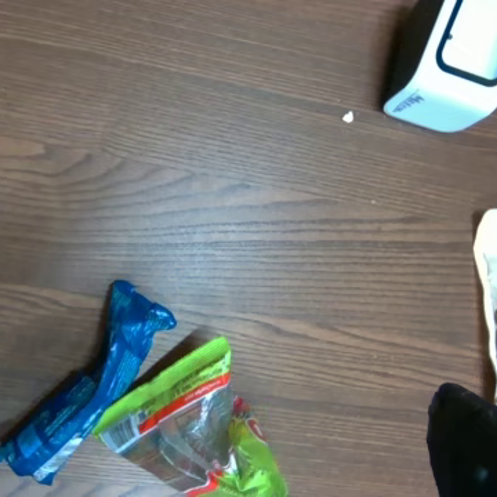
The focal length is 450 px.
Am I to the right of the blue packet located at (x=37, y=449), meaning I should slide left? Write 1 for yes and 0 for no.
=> 1
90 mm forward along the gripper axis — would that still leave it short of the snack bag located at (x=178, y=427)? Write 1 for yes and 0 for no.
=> 1
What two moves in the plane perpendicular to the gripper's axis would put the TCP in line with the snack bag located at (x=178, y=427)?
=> The alignment correction needed for the snack bag located at (x=178, y=427) in gripper coordinates is 0.6 cm to the left and 20.2 cm down.
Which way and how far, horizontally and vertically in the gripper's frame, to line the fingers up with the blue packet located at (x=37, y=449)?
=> Move 11.4 cm to the left and 21.5 cm down.
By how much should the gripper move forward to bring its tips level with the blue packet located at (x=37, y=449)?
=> It's 16.8 cm.
